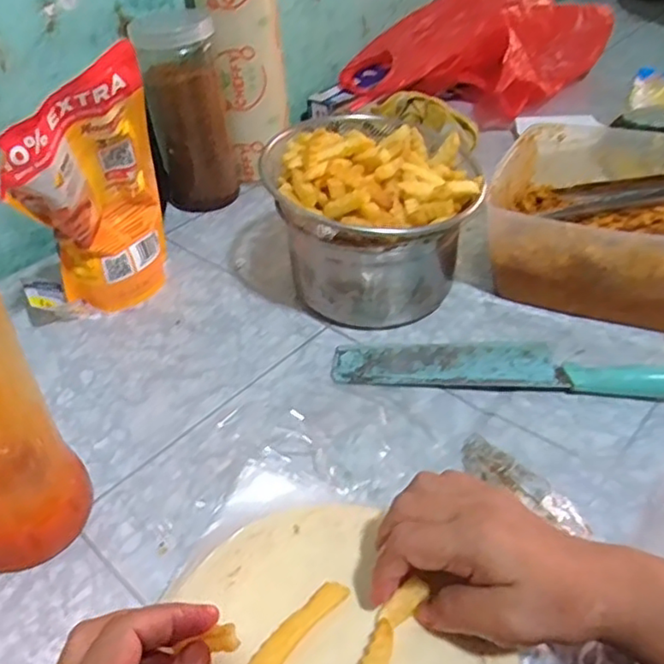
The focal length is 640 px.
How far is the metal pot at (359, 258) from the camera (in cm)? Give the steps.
Edges: (269, 193), (483, 193)
Physical size ≈ 19.7 cm
Apparent size = 483 - 269 = 214 px
Depth = focal length × physical size / apparent size = 640 × 19.7 / 214 = 58.9 cm
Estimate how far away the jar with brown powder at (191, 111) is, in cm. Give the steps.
Edges: (166, 10), (206, 211)
Physical size ≈ 24.0 cm
Apparent size = √((206 - 166)² + (211 - 10)²) = 205 px
Depth = focal length × physical size / apparent size = 640 × 24.0 / 205 = 74.9 cm
